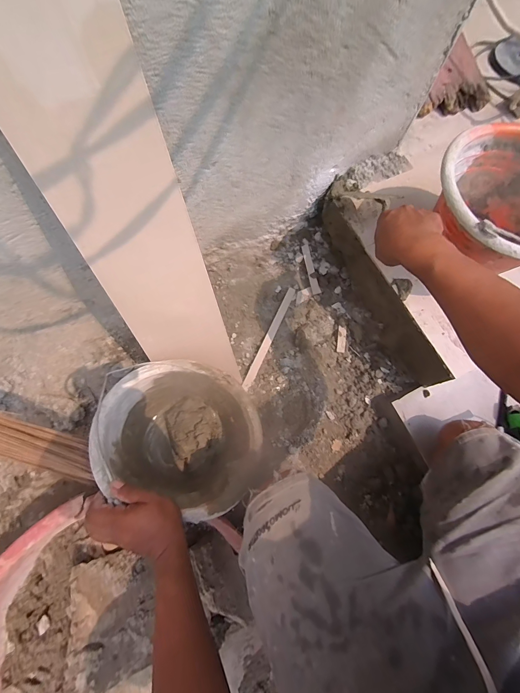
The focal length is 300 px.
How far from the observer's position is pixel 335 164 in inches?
23.93

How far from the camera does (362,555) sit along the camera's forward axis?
0.329 metres

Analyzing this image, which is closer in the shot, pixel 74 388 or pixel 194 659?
pixel 194 659

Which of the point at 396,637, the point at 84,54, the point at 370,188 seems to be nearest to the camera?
the point at 84,54

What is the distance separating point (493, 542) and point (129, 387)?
55.5cm

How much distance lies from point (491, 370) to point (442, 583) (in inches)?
10.06

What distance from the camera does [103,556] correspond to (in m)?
0.456

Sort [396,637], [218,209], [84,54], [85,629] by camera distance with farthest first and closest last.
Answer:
1. [218,209]
2. [85,629]
3. [396,637]
4. [84,54]

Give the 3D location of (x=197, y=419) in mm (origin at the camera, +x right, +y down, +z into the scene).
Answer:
(-119, 138, 564)

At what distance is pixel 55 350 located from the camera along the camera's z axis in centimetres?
63.8

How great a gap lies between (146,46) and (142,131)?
87mm

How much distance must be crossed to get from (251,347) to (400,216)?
40.7 centimetres

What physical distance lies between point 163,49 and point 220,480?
58.7 cm

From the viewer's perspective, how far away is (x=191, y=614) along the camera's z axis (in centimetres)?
33.4

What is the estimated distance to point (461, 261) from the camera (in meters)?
0.343

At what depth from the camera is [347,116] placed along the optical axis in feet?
1.686

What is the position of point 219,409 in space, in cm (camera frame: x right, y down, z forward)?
(-8.0, 12.6, 59.2)

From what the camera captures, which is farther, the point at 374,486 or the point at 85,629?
the point at 374,486

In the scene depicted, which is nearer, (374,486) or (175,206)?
(175,206)

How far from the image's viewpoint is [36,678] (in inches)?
17.35

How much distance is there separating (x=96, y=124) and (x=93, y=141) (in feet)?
0.055

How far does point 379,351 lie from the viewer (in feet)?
2.248

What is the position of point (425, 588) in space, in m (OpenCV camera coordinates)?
(0.192, 0.280, 0.343)
